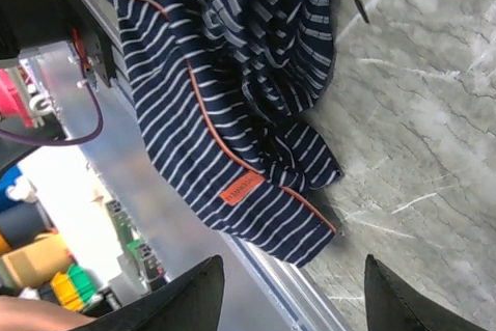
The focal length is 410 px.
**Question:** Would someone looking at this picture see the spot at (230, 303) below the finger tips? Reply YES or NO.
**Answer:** YES.

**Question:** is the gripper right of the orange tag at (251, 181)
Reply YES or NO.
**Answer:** YES

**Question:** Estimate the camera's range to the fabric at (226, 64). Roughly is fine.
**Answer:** Roughly 18 centimeters from the viewpoint.

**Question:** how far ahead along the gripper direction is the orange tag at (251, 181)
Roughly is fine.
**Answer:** 7 centimeters.

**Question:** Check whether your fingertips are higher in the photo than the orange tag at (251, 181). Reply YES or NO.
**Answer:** NO.

